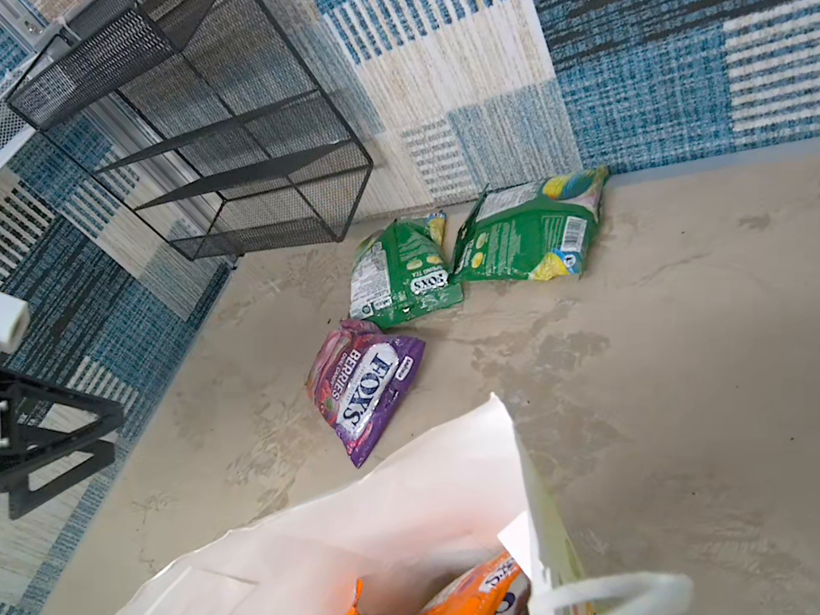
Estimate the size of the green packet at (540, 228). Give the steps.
Actual size: about 14.7 cm
Endpoints: (457, 242), (598, 219)
Apparent size = sqrt((598 - 457)^2 + (242 - 219)^2) = 143 px
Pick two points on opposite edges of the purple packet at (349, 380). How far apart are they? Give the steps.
Actual size: about 10.2 cm
Endpoints: (315, 360), (395, 407)
Apparent size = sqrt((395 - 315)^2 + (407 - 360)^2) = 93 px
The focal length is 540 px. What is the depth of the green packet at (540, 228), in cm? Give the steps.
Depth = focal length * actual size / apparent size = 540 * 14.7 / 143 = 55.5 cm
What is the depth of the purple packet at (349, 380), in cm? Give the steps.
Depth = focal length * actual size / apparent size = 540 * 10.2 / 93 = 59.2 cm
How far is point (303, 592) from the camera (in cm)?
25.7
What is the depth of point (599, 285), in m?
0.50
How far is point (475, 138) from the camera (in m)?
0.64
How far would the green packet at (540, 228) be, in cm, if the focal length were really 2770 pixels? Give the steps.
Depth = focal length * actual size / apparent size = 2770 * 14.7 / 143 = 284.7 cm
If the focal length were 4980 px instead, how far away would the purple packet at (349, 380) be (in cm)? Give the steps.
Depth = focal length * actual size / apparent size = 4980 * 10.2 / 93 = 546.2 cm
